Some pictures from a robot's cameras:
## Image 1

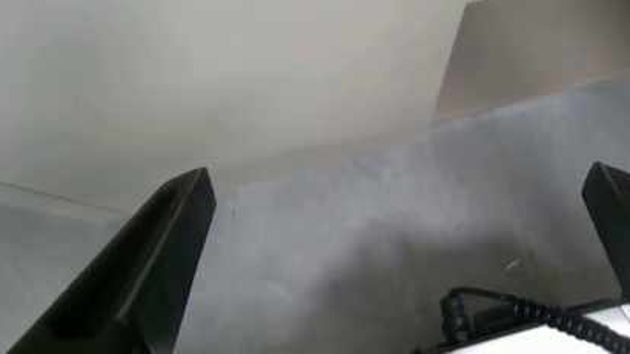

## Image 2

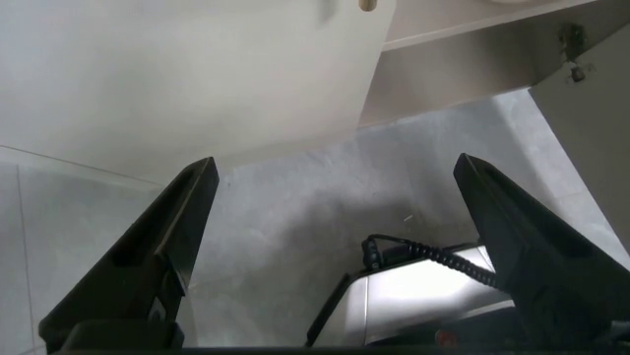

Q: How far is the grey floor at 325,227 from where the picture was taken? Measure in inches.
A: 28.7
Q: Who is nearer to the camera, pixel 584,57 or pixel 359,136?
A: pixel 584,57
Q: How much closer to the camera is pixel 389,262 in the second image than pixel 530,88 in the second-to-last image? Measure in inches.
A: 4.1
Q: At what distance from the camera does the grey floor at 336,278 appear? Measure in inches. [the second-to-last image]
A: 28.5
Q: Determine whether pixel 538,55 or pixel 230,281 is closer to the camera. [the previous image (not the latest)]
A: pixel 538,55
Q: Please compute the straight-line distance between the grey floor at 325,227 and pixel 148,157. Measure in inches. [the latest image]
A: 16.0
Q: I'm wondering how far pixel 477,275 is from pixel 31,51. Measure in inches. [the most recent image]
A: 21.6
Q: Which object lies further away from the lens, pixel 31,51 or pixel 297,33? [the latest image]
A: pixel 297,33
